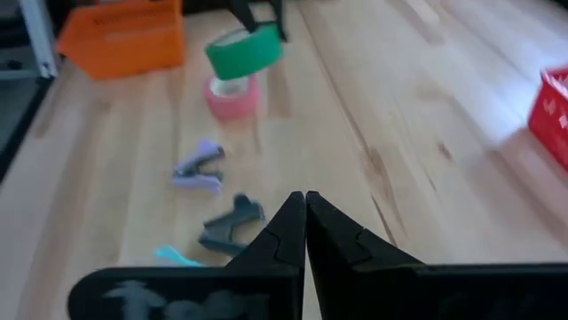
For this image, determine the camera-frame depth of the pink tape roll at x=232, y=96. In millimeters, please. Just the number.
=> 318
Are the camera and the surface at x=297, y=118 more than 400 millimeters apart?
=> no
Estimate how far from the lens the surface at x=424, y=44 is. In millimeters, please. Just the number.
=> 382
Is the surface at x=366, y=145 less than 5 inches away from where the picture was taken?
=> no
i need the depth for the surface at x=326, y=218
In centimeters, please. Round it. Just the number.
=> 8
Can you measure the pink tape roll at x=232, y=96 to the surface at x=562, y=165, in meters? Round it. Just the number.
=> 0.32
